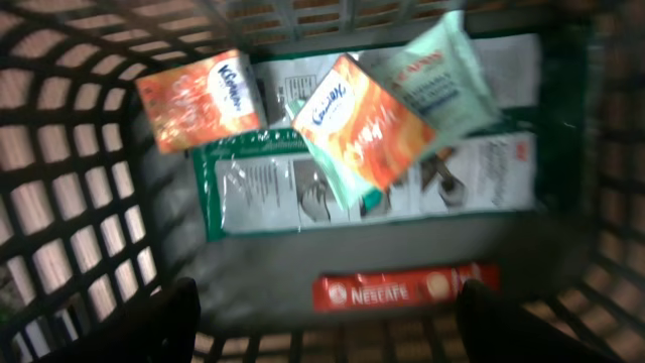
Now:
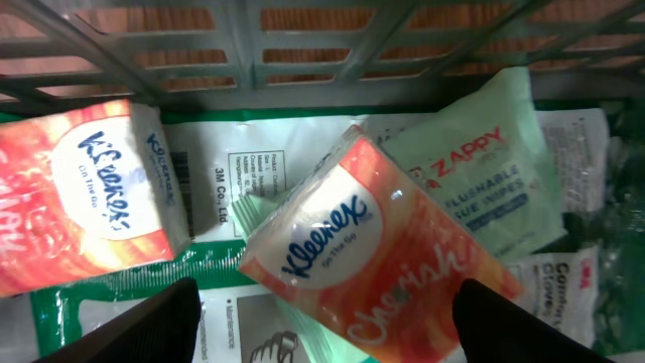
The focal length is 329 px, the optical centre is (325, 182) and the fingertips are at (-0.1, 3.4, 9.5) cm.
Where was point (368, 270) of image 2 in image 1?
[350, 121]
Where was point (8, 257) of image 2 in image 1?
[191, 126]
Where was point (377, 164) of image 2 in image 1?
[350, 68]
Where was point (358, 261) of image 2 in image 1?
[344, 116]
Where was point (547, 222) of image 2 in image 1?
[477, 109]
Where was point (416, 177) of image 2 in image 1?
[387, 83]
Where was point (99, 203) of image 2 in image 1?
[227, 99]
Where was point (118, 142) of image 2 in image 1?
[234, 69]
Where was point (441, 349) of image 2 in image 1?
[394, 168]
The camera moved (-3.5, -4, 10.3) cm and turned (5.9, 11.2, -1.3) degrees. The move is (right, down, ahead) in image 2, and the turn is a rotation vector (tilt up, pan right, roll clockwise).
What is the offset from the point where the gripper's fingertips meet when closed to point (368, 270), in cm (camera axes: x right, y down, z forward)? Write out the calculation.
Match in image 1: (350, 121)
Lens distortion: small
Corrected for the turn = (350, 121) rotated by (-5.9, -11.2, 1.3) degrees = (286, 155)
Parallax in y = 155 - 270 = -115 px
Pixels from centre = 155 - 182 = -27 px
Depth = (focal length * move down - pixels from centre * move ahead) / parallax = (329 * (-4) - (-27) * 10.3) / (-115) = (-1316 - (-278.1)) / (-115) = -1037.9 / (-115) = 9.0 cm
Right of the camera = (x - centre x) * depth / focal length = (368 - 325) * 9.0 / 329 = 1.2 cm
Down from the camera = (y - centre y) * depth / focal length = (270 - 182) * 9.0 / 329 = 2.4 cm
From the fingertips = (right, down, depth) - fingertips = (1.2, 2.4, 9.0) - (-0.1, 3.4, 9.5) = (1.3, -1.0, -0.5) cm
Would closing now pinch that exact spot? maybe
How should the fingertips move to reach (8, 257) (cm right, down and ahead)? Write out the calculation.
Match in image 1: (191, 126)
Lens distortion: small
Corrected for the turn = (191, 126) rotated by (-5.9, -11.2, 1.3) degrees = (112, 152)
Parallax in y = 152 - 257 = -105 px
Pixels from centre = 152 - 182 = -30 px
Depth = (focal length * move down - pixels from centre * move ahead) / parallax = (329 * (-4) - (-30) * 10.3) / (-105) = (-1316 - (-309)) / (-105) = -1007 / (-105) = 9.6 cm
Right of the camera = (x - centre x) * depth / focal length = (8 - 325) * 9.6 / 329 = -9.2 cm
Down from the camera = (y - centre y) * depth / focal length = (257 - 182) * 9.6 / 329 = 2.2 cm
From the fingertips = (right, down, depth) - fingertips = (-9.2, 2.2, 9.6) - (-0.1, 3.4, 9.5) = (-9.1, -1.2, 0.1) cm
Would closing now pinch that exact spot? no
